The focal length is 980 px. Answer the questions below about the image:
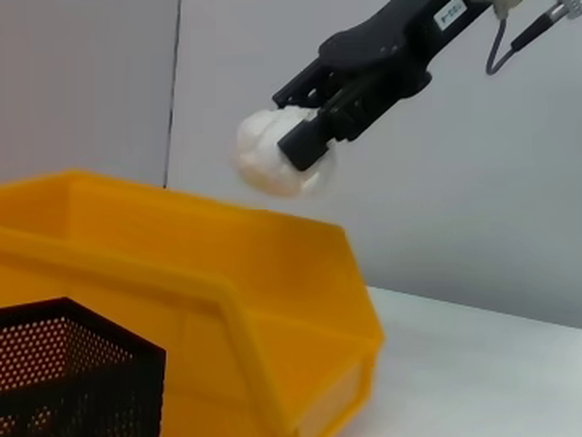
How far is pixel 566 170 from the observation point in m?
0.82

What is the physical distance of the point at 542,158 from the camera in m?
0.83

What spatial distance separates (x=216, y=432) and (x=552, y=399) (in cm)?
28.7

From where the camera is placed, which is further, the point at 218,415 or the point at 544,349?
the point at 544,349

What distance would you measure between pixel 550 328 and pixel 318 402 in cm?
37.6

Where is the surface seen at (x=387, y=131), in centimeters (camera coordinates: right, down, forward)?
(8.4, -7.6, 85.3)

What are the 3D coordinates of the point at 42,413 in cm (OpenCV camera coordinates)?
(-8.5, 6.7, 34.5)

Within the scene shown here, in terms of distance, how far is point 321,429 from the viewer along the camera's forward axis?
0.49m

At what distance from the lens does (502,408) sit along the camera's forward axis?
24.69 inches

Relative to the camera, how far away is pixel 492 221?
84.8 cm

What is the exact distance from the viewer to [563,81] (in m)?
0.81

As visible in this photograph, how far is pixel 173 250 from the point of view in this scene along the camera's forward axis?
1.935 ft

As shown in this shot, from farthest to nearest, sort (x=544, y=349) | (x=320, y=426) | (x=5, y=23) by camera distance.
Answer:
(x=544, y=349)
(x=5, y=23)
(x=320, y=426)

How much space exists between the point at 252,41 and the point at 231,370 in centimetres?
47.3

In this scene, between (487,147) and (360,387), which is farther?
(487,147)

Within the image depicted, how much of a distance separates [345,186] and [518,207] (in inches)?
6.01

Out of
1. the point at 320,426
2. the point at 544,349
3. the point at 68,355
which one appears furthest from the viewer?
the point at 544,349

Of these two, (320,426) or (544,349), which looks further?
(544,349)

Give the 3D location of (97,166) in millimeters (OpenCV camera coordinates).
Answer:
(-151, -40, 786)

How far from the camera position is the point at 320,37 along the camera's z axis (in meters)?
0.85

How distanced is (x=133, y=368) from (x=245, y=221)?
21.3 centimetres

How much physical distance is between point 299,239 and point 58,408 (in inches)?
9.18

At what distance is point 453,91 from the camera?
32.77 inches
